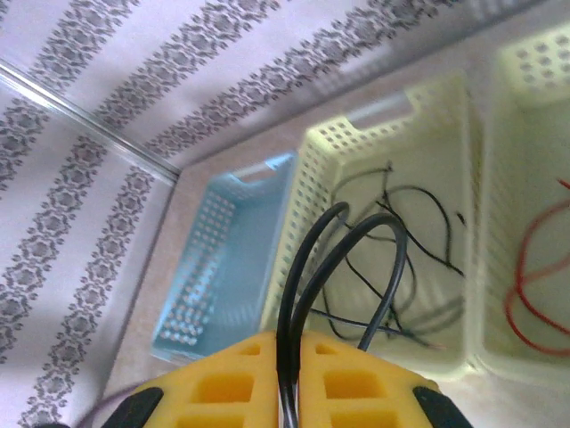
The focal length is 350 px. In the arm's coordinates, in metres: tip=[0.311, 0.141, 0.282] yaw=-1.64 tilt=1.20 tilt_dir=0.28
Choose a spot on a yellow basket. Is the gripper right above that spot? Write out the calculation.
Yellow basket: at (430, 143)
Going straight down, the gripper lands at: (523, 423)
Gap right in the picture: about 0.005 m, after correcting for the viewing angle (in raw pixels, the point is left of the landing spot)
Gap up in the picture: about 0.299 m
Picture right, in the arm's axes = (cos(yaw), sin(yaw)) = (cos(-1.64), sin(-1.64)) = (-0.069, -0.998)
Picture up, in the arm's axes = (-sin(yaw), cos(yaw)) = (0.998, -0.069)
Move = gap right * picture right + gap up * picture up = 0.005 * (-0.069, -0.998) + 0.299 * (0.998, -0.069) = (0.298, -0.026) m
Goal = tip + move = (0.311, 0.141) + (0.298, -0.026) = (0.609, 0.115) m
Distance to move = sqrt(0.298^2 + (-0.026)^2) = 0.299 m
Lined up (within 0.02 m)? 0.299 >= 0.02, so no
